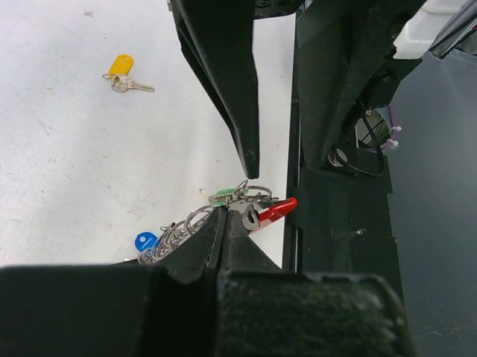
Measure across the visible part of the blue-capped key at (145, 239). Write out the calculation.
Real span ≈ 2.3 cm
Opposite edges: (134, 245), (155, 235)
Span in the image = √((155 - 134)² + (245 - 235)²) = 23 px
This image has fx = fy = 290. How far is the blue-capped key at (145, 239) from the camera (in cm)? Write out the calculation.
Depth = focal length × real span / span in the image = 290 × 2.3 / 23 = 29.0 cm
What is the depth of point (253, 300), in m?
0.031
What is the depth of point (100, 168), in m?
0.328
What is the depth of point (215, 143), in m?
0.379
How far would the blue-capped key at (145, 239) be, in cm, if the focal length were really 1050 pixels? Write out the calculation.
Depth = focal length × real span / span in the image = 1050 × 2.3 / 23 = 105.0 cm
